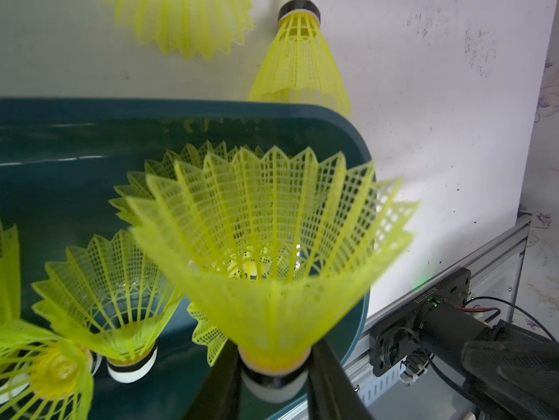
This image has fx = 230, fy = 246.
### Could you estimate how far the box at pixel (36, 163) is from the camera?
Approximately 11.2 cm.

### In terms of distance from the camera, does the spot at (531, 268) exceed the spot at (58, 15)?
yep

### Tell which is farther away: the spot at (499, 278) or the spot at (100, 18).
The spot at (499, 278) is the more distant one.

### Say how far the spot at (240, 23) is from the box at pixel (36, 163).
That's roughly 13.1 cm.

